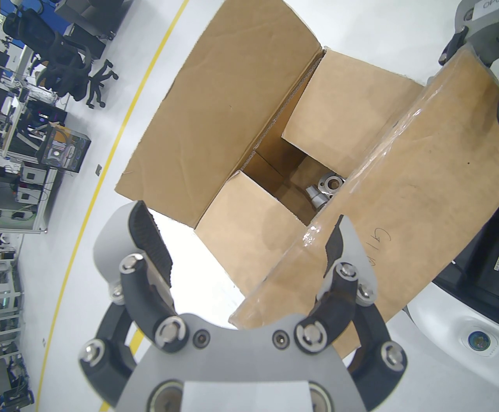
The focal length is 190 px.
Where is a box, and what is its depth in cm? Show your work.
Location: (226, 112)
Opposite edges: (244, 293), (380, 69)
Size in pixels = sqrt((380 - 244)**2 + (293 - 69)**2) = 262 px
Actual size ~ 30.0 cm
Distance = focal length * actual size / size in pixels = 190 * 30.0 / 262 = 21.8 cm
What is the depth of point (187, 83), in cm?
20.8
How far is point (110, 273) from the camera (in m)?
0.08
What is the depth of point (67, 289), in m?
2.14
